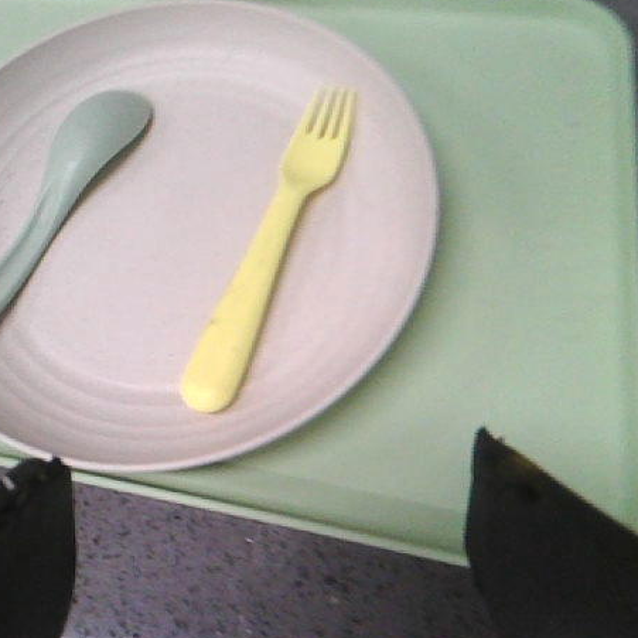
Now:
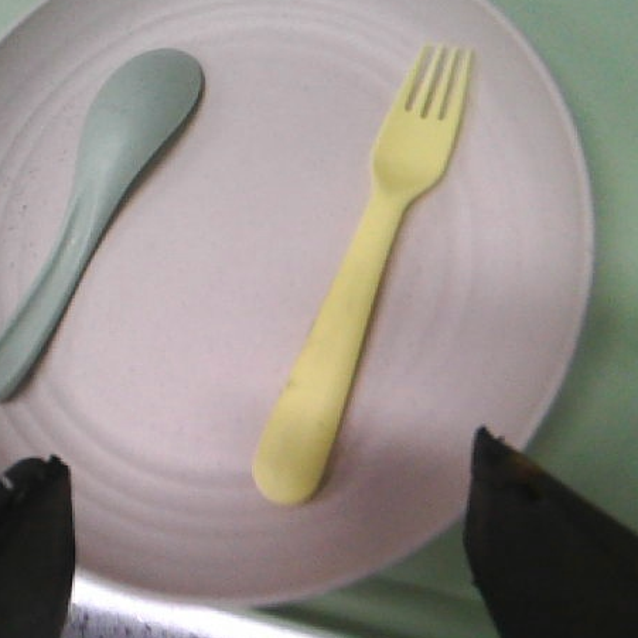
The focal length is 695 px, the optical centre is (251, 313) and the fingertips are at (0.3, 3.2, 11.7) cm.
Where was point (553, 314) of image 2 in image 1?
[411, 272]
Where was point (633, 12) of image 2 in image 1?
[478, 74]
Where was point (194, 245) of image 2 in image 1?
[139, 228]
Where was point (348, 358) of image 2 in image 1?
[258, 301]
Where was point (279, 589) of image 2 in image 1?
[192, 458]
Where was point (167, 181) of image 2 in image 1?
[119, 183]
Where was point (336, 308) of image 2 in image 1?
[249, 267]
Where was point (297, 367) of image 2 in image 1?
[218, 308]
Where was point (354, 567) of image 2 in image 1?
[253, 439]
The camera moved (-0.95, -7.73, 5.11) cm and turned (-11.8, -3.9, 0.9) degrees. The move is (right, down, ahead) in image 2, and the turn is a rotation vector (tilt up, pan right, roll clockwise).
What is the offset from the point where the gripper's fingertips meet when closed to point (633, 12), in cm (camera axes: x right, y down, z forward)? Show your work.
Match in image 1: (478, 74)
Lens distortion: small
With the camera's turn undone = (478, 74) rotated by (11.8, 3.9, -0.9) degrees = (553, -115)
Parallax in y = -115 - 12 = -127 px
Pixels from centre = -115 - 313 = -428 px
Depth = (focal length * move down - pixels from centre * move ahead) / parallax = (695 * (-7.73) - (-428) * 5.11) / (-127) = (-5372.35 - (-2187.08)) / (-127) = -3185.27 / (-127) = 25.1 cm
Right of the camera ~ 13.7 cm
Down from the camera ~ -10.7 cm
Offset = (right, down, depth) - fingertips = (13.7, -10.7, 25.1) - (0.3, 3.2, 11.7) = (13.4, -13.9, 13.4) cm
Between the fingers? no
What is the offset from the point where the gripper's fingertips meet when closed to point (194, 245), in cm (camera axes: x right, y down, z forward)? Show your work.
Match in image 1: (139, 228)
Lens distortion: small
With the camera's turn undone = (139, 228) rotated by (11.8, 3.9, -0.9) degrees = (181, 80)
Parallax in y = 80 - 245 = -165 px
Pixels from centre = 80 - 313 = -233 px
Depth = (focal length * move down - pixels from centre * move ahead) / parallax = (695 * (-7.73) - (-233) * 5.11) / (-165) = (-5372.35 - (-1190.63)) / (-165) = -4181.72 / (-165) = 25.3 cm
Right of the camera = (x - centre x) * depth / focal length = (194 - 251) * 25.3 / 695 = -2.1 cm
Down from the camera = (y - centre y) * depth / focal length = (245 - 313) * 25.3 / 695 = -2.5 cm
Offset = (right, down, depth) - fingertips = (-2.1, -2.5, 25.3) - (0.3, 3.2, 11.7) = (-2.4, -5.7, 13.6) cm
Between the fingers? no
